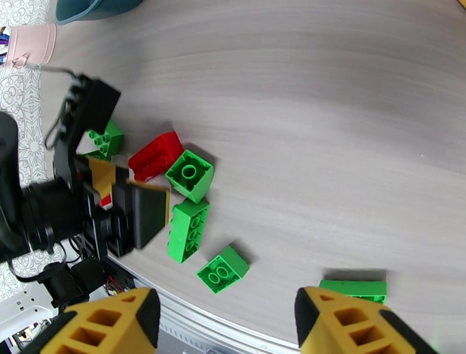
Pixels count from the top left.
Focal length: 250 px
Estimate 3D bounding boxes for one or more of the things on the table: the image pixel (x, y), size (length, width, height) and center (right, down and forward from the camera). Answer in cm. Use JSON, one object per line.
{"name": "green toy brick", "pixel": [227, 268], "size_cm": [5.3, 3.2, 2.4], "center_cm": [-0.8, 9.3, 23.4]}

